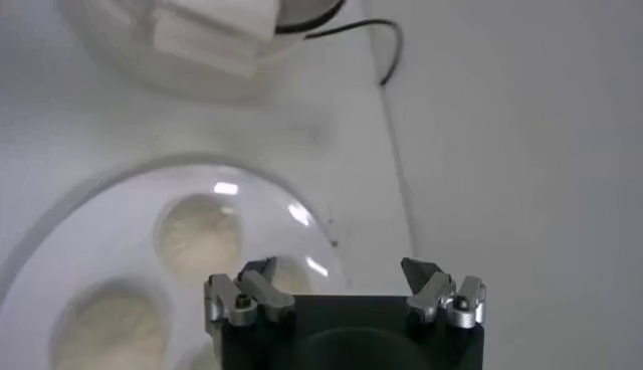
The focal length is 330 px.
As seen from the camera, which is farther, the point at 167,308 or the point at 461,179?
the point at 461,179

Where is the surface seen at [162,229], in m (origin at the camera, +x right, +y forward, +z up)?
(-0.161, 0.323, -0.043)

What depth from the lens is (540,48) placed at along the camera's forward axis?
1.280ft

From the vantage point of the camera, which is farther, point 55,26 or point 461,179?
point 461,179

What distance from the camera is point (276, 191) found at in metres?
0.388

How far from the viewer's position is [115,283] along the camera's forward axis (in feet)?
0.967

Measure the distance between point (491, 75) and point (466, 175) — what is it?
139 mm

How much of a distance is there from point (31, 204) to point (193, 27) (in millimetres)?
227

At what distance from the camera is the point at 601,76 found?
1.103 feet

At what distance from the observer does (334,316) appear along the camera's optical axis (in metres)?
0.150

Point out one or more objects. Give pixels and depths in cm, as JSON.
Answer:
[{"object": "buns", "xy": [198, 236], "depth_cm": 34.2}]

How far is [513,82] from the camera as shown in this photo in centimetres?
42.0

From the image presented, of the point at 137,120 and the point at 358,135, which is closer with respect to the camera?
the point at 137,120

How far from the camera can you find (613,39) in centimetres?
32.8

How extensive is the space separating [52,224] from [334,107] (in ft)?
1.107

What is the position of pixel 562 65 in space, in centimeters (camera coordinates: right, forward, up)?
(26.9, 37.0, 13.7)

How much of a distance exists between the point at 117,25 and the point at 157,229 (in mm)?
222

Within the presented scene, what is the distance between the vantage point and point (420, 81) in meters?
0.533
